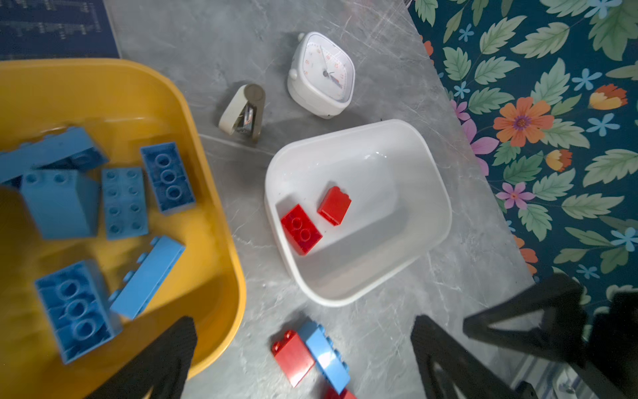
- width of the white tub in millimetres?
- 165 mm.
